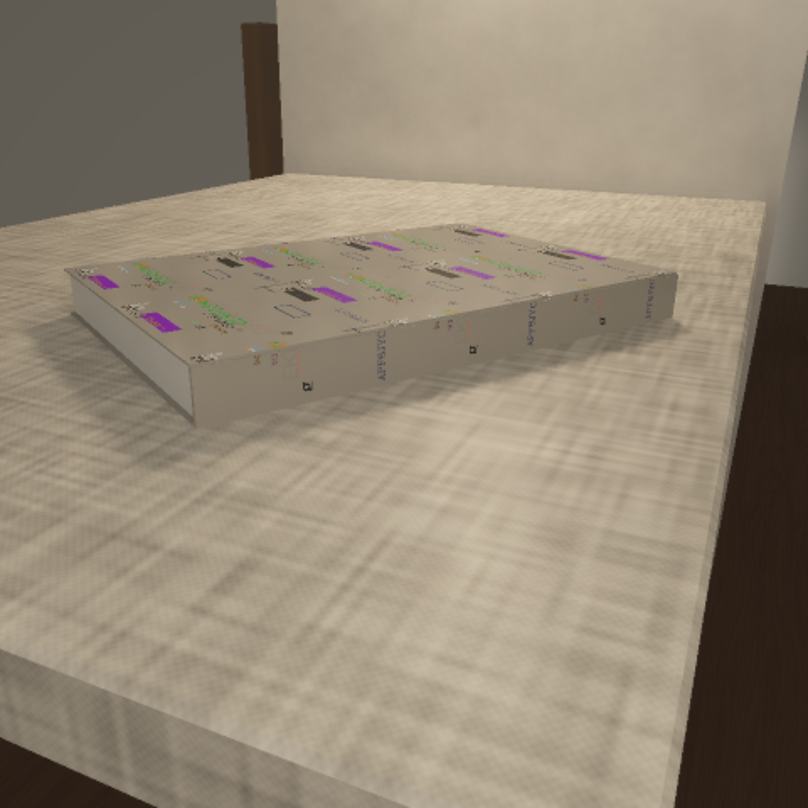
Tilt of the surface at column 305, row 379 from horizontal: 90°
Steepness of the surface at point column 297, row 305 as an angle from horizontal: 0°
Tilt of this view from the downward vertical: 68°
